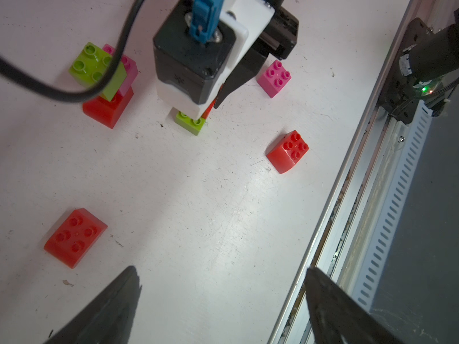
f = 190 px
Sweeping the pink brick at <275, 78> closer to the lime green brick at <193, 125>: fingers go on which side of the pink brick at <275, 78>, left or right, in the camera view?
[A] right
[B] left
A
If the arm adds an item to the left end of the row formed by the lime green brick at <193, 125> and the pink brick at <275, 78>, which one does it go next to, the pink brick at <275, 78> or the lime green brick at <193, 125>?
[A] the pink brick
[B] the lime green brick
B
